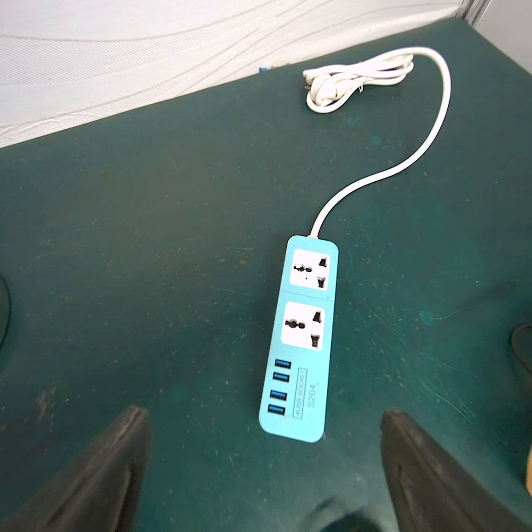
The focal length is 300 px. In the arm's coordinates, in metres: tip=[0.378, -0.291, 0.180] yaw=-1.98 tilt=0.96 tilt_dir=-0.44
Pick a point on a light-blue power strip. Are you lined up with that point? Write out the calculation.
Light-blue power strip: at (291, 414)
Where the gripper would land if it went straight down: (258, 429)
Offset right in the image ~ 0.024 m
Offset up in the image ~ 0.009 m
Image right, in the arm's axes = (cos(yaw), sin(yaw)) = (cos(-1.98), sin(-1.98)) = (-0.398, -0.917)
Image up, in the arm's axes = (-sin(yaw), cos(yaw)) = (0.917, -0.398)
Move = offset right * image right + offset up * image up = 0.024 * (-0.398, -0.917) + 0.009 * (0.917, -0.398) = (-0.001, -0.026) m
Goal = tip + move = (0.378, -0.291) + (-0.001, -0.026) = (0.377, -0.317) m
Length of the move = sqrt((-0.001)**2 + (-0.026)**2) = 0.026 m
Lined up (within 0.02 m)? 0.026 >= 0.02, so no
